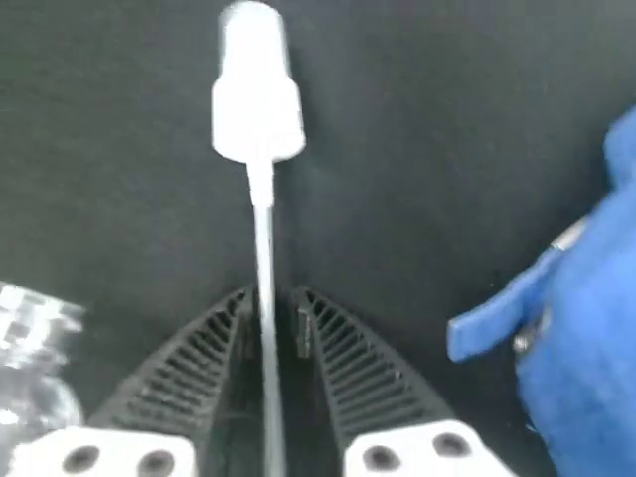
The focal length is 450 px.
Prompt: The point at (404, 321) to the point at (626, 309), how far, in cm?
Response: 5.5 cm

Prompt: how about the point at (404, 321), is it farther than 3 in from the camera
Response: yes

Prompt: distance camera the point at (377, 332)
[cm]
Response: 13.2 cm

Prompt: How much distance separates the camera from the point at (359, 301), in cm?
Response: 13.3 cm

